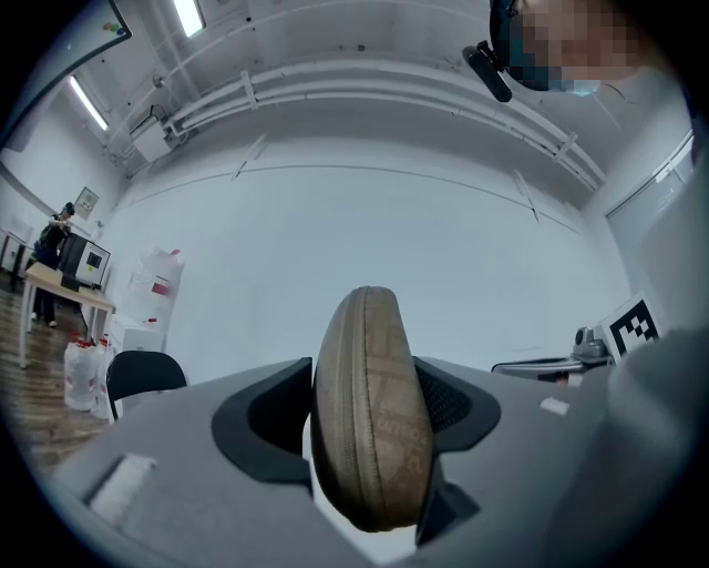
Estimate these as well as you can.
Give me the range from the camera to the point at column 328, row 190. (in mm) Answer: 914 mm
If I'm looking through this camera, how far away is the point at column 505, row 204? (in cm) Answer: 91.2 cm
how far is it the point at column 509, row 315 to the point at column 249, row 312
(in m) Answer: 1.289 m
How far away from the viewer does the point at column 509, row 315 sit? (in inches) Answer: 26.9 in
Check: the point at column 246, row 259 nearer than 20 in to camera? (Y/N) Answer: N
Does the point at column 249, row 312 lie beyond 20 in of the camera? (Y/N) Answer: Y
